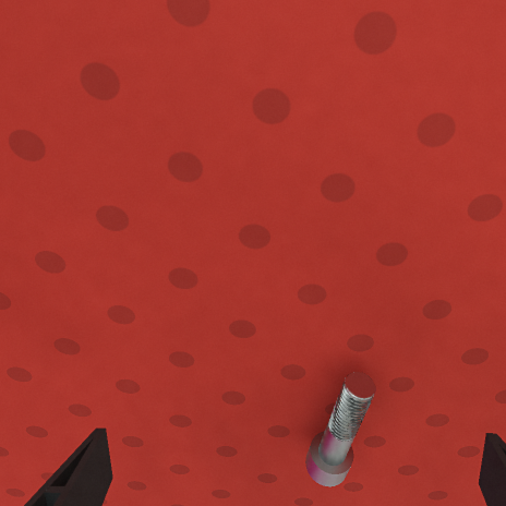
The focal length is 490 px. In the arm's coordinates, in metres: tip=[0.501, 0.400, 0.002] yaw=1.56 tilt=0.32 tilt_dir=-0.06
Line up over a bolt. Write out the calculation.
Bolt: at (340, 432)
Spot straight below the gripper: (296, 367)
Gap right in the picture ≈ 0.014 m
Gap up in the picture ≈ -0.017 m
Picture right, in the arm's axes = (cos(yaw), sin(yaw)) = (cos(1.56), sin(1.56)) = (0.011, 1.000)
Picture up, in the arm's axes = (-sin(yaw), cos(yaw)) = (-1.000, 0.011)
Move = gap right * picture right + gap up * picture up = 0.014 * (0.011, 1.000) + (-0.017) * (-1.000, 0.011) = (0.017, 0.014) m
Goal = tip + move = (0.501, 0.400) + (0.017, 0.014) = (0.518, 0.414) m
Length of the move = sqrt(0.017^2 + 0.014^2) = 0.022 m
Already lined up (within 0.02 m)? 0.022 >= 0.02, so no
